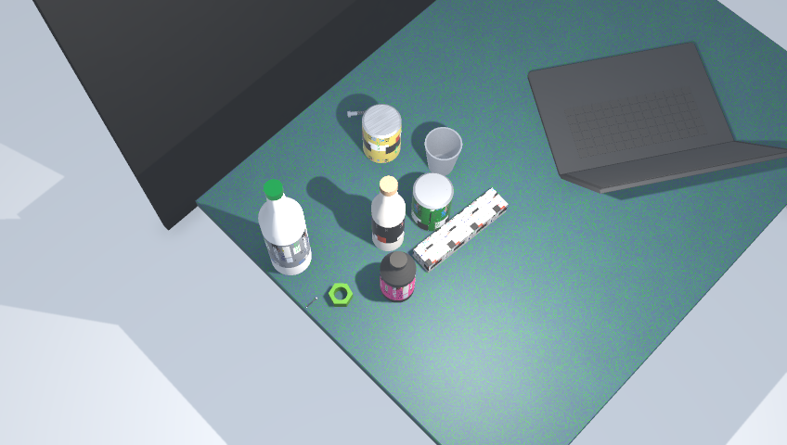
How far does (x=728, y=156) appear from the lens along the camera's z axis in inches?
63.41

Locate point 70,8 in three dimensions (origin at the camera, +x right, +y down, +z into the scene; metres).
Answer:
(-0.551, -0.364, 1.526)

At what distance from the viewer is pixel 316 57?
2.31 meters

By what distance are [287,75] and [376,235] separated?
2.541 ft

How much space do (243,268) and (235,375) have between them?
280mm

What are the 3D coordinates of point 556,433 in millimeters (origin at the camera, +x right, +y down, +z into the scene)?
(282, 366, 1553)

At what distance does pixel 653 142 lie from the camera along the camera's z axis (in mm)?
1764

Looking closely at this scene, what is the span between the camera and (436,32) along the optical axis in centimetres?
187.5

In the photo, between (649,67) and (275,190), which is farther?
(649,67)

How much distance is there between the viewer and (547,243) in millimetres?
1692

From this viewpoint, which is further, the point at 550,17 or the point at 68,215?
the point at 68,215

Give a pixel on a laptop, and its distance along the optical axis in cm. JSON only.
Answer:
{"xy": [638, 120], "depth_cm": 178.4}

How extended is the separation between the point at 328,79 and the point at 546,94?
0.81 meters

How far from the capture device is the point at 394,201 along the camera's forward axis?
1.52m

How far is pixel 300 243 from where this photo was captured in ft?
5.08

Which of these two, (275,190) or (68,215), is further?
(68,215)

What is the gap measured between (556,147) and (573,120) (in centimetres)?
7.1

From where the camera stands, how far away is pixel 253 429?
84.88 inches
